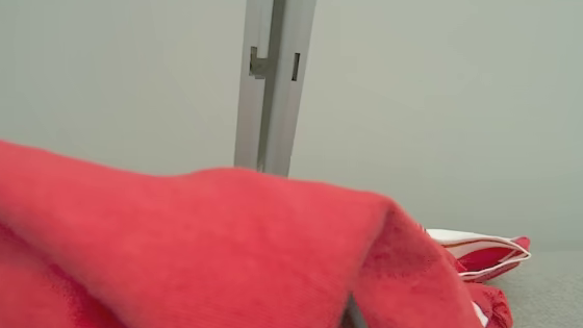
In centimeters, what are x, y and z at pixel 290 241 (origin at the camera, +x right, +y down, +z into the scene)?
(0.0, 1.3, 9.0)

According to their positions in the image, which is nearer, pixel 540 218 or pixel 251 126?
pixel 251 126

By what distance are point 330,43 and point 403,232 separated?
0.622 metres

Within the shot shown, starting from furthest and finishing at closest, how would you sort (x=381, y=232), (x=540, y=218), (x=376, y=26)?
(x=540, y=218) → (x=376, y=26) → (x=381, y=232)

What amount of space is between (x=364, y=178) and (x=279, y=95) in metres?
0.178

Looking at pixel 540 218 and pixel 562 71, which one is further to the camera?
pixel 540 218

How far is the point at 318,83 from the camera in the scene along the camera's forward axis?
0.715 metres

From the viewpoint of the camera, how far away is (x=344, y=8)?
68.8cm

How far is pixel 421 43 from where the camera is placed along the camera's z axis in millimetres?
723

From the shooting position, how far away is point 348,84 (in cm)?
72.3

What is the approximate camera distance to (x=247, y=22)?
672mm

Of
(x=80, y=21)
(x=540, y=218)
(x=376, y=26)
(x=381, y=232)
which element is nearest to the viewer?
(x=381, y=232)

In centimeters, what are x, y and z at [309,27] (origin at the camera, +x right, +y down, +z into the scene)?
(2.3, -16.5, 68.9)

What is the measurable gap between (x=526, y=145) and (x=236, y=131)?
0.451 metres

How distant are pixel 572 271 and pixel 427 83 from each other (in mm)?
337

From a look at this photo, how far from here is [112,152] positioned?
67.8cm

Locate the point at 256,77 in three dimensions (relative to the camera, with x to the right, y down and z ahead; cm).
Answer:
(-4.4, -10.8, 69.8)

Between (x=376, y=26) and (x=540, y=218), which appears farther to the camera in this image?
(x=540, y=218)

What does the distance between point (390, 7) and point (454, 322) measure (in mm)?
650

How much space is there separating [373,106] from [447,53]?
0.119 m

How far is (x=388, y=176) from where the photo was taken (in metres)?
0.784

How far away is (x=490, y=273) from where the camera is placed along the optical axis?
1.305 ft

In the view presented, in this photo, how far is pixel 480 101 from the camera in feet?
2.538
